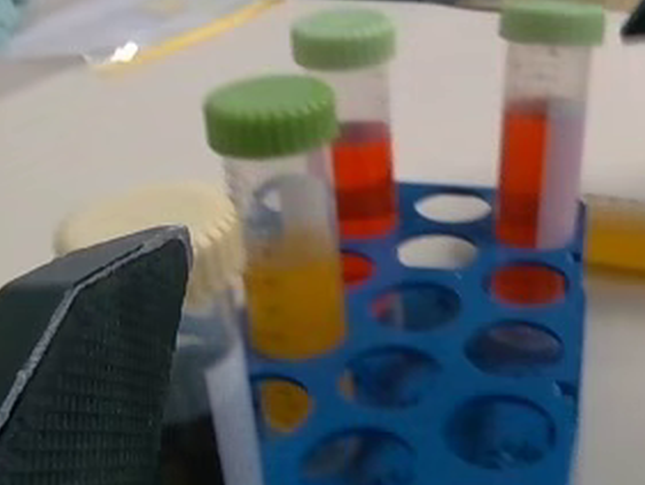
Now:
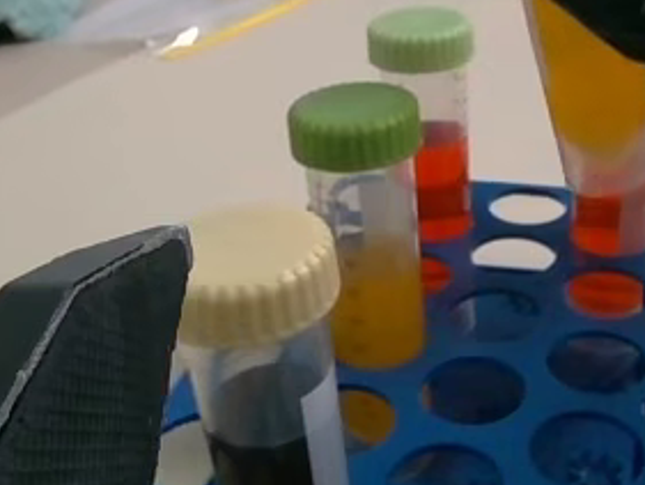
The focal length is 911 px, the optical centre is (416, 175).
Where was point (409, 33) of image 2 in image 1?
[332, 31]
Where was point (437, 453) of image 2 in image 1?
[352, 437]
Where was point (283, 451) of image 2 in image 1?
[190, 432]
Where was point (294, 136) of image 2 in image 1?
[209, 124]
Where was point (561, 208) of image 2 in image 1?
[485, 206]
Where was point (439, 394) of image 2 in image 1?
[356, 381]
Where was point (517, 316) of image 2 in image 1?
[438, 307]
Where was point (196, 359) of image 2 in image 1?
hidden
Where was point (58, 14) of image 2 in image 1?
out of view
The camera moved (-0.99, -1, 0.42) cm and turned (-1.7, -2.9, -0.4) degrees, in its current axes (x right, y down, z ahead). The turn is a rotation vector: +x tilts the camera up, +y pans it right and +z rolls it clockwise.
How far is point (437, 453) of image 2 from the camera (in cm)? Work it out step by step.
In image 1: (352, 437)
Lens distortion: small
With the camera's turn undone = (352, 437) rotated by (1.7, 2.9, 0.4) degrees = (397, 407)
Shift in y = 407 − 453 = -46 px
Pixels from centre = 407 − 175 = 232 px
Depth = (focal length × move down − pixels from centre × move ahead) ÷ shift = (911 × (-1) − 232 × 0.42) ÷ (-46) = (-911 − 97.44) ÷ (-46) = -1008.44 ÷ (-46) = 21.9 cm
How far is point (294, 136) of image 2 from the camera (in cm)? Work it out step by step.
In image 1: (209, 124)
Lens distortion: small
With the camera's turn undone = (209, 124) rotated by (1.7, 2.9, 0.4) degrees = (257, 96)
Shift in y = 96 − 136 = -40 px
Pixels from centre = 96 − 175 = -79 px
Depth = (focal length × move down − pixels from centre × move ahead) ÷ shift = (911 × (-1) − (-79) × 0.42) ÷ (-40) = (-911 − (-33.18)) ÷ (-40) = -877.82 ÷ (-40) = 21.9 cm
